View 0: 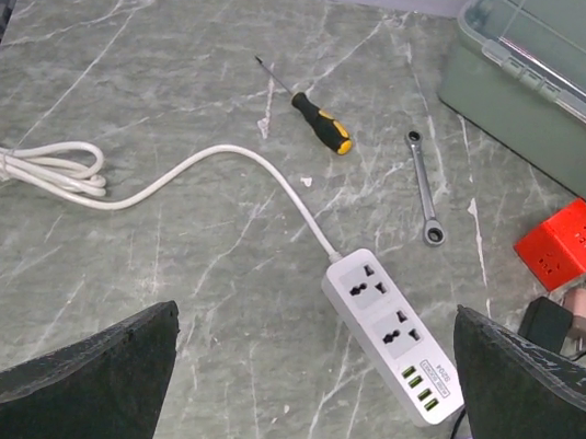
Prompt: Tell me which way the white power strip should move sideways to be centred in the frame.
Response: Left

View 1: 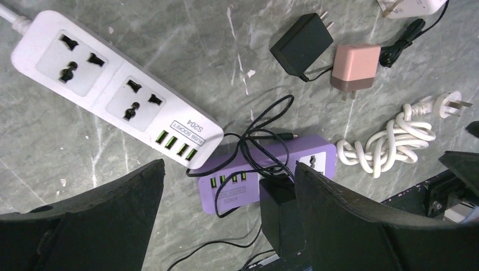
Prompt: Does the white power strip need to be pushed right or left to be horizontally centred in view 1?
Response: Right

